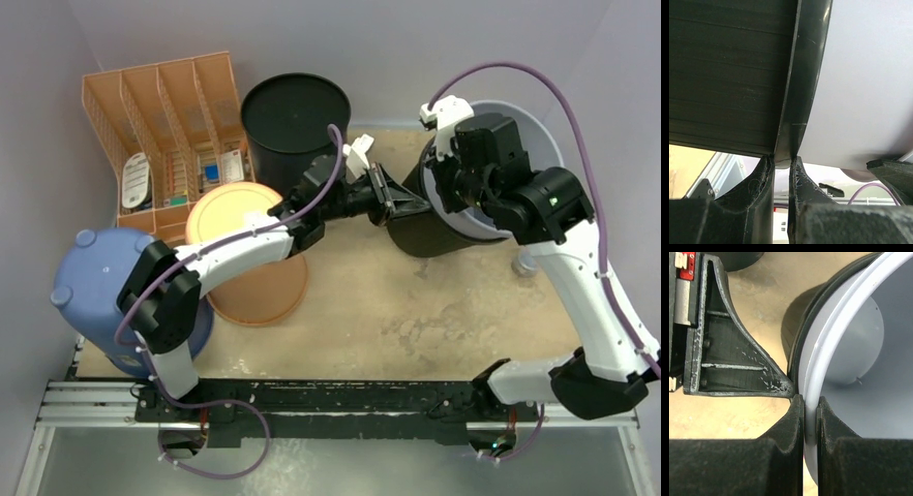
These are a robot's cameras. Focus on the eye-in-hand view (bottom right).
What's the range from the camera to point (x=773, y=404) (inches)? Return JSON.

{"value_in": 19.3}

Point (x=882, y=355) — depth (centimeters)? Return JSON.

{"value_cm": 22.5}

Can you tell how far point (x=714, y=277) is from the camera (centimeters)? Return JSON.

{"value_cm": 16.1}

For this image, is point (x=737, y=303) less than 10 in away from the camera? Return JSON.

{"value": false}

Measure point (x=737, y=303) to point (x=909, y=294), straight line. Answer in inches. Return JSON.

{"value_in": 15.3}

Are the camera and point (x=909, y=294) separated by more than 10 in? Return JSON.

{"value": false}

